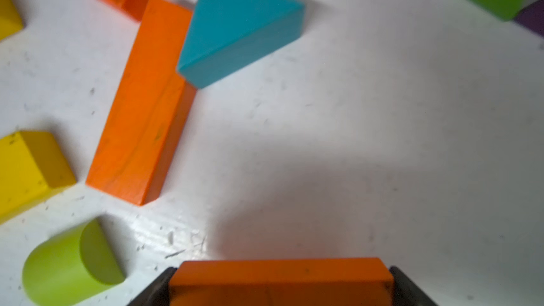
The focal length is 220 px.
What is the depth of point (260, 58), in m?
0.11
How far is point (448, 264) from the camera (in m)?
0.12
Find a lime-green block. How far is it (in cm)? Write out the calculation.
Pixel: (70, 269)
Opposite edges: (53, 237), (82, 300)
Apparent span = √((82 − 53)² + (300 − 237)²) = 69 px
Real span ≈ 3.2 cm
Depth = focal length × real span ÷ apparent span = 220 × 3.2 ÷ 69 = 10.2 cm
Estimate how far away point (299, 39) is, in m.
0.12
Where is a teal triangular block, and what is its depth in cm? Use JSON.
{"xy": [247, 19], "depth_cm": 8.6}
